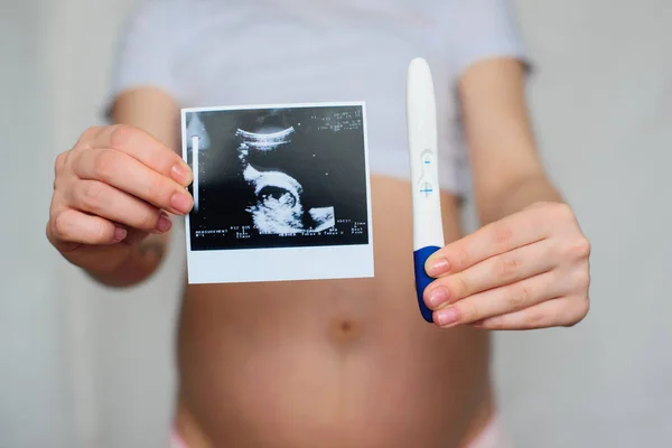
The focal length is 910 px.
Prompt: Is the surface at [42, 289] set back farther from the camera than the ultrasound photo at [279, 184]? Return a boolean.
Response: true

Prompt: is the pregnancy test stick at [422, 175] nearer to camera compared to the surface at [47, 10]
Return a boolean.
Response: true

Prompt: What is the distance between the camera and the surface at [488, 197]? Reply in plain English.
Response: About 548 mm from the camera.

Prompt: Give the depth of the surface at [65, 25] relative to the camera. Reply in plain English.
Response: Its depth is about 573 mm.

Prompt: what's the real distance the ultrasound photo at [279, 184] to the pregnancy test stick at [422, 175]
Reply in plain English.
Response: roughly 80 mm

Prompt: Let me check the distance from the surface at [488, 197] to the surface at [47, 10]. Reply in plain English.
Response: Best guess: 299 mm.

